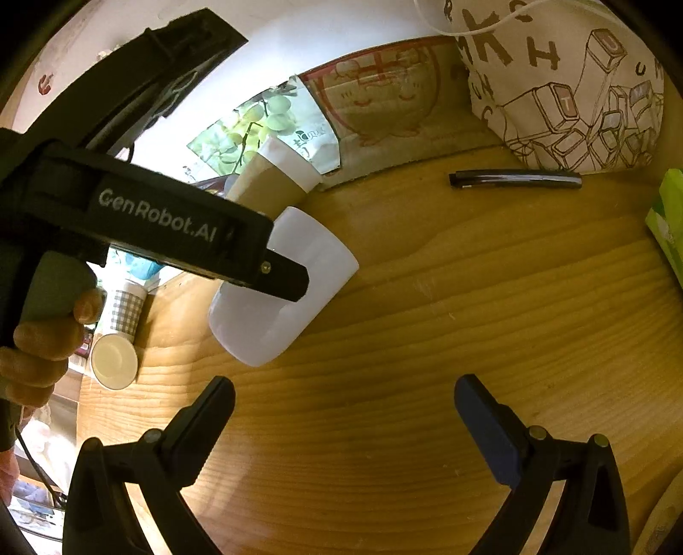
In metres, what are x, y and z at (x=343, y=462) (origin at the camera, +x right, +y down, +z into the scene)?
(-0.001, 0.091, 0.128)

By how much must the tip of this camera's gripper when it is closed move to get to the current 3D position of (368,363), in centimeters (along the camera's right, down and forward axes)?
(1.2, 0.0, 2.0)

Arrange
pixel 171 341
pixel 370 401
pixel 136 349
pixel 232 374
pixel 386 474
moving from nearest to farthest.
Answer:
pixel 386 474
pixel 370 401
pixel 232 374
pixel 171 341
pixel 136 349

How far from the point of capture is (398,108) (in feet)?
0.738

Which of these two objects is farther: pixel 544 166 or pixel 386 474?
pixel 544 166

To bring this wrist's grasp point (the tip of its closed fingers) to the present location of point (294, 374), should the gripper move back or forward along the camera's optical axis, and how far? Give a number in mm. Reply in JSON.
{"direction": "forward", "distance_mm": 36}

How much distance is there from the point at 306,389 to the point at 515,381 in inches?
4.79

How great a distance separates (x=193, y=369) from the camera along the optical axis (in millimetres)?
208

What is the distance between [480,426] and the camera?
8.1 cm

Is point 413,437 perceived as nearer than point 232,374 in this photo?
Yes

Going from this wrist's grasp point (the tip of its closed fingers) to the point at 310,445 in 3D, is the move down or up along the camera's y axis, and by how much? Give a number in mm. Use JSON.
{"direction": "down", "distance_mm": 50}

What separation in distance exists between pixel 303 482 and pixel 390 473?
0.054 meters

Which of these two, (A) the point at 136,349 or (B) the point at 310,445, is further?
(A) the point at 136,349

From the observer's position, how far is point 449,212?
0.171m

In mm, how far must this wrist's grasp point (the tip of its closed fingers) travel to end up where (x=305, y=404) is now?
44

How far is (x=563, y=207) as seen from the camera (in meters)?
0.133

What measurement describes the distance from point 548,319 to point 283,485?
7.32 inches

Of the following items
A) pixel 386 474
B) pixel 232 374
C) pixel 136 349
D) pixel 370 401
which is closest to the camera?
pixel 386 474

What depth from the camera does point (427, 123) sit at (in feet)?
0.736

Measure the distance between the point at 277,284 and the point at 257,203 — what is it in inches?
4.82

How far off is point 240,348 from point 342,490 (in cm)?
10.0

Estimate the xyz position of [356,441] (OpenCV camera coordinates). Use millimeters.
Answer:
(6, 78, 131)

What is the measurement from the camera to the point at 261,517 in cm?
12.6

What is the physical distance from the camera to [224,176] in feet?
0.776

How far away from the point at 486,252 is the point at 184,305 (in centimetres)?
29.6

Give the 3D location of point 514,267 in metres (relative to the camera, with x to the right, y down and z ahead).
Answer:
(0.102, -0.020, 0.136)

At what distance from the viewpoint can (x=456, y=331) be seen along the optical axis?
0.136 m
